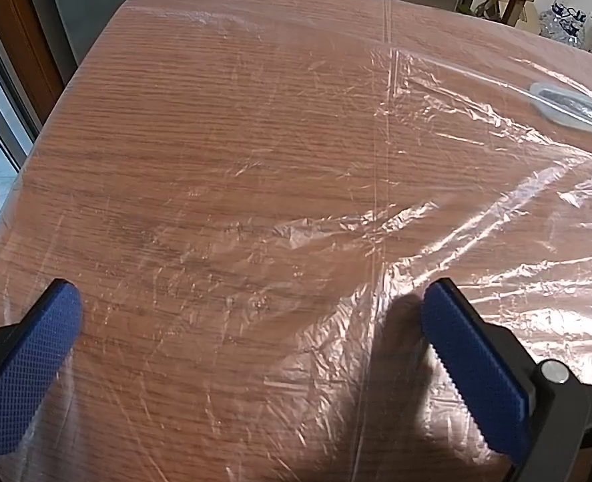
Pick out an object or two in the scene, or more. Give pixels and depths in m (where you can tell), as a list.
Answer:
- wooden table (188, 86): 0.149 m
- thin clear plastic sheet (422, 220)

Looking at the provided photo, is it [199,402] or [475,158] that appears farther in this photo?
[475,158]

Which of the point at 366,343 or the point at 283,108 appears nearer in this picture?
the point at 366,343

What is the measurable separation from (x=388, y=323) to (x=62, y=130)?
0.135m

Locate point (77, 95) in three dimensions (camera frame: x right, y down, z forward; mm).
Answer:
(-90, -58, 144)

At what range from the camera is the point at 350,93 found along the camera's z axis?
155mm

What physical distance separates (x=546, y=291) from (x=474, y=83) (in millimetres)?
99

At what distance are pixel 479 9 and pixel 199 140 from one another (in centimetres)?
174.1

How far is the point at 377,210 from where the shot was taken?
0.436 feet

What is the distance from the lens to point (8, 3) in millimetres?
612

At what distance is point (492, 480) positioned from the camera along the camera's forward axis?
97 mm

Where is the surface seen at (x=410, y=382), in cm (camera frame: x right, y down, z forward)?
(3.3, 4.1, 11.0)

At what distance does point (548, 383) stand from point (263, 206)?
0.097m

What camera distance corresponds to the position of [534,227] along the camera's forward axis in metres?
0.136

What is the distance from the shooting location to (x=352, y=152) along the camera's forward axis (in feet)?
0.467

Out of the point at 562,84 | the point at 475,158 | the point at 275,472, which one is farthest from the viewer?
the point at 562,84

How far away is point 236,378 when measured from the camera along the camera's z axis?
0.106 metres

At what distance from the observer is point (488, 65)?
0.574 ft
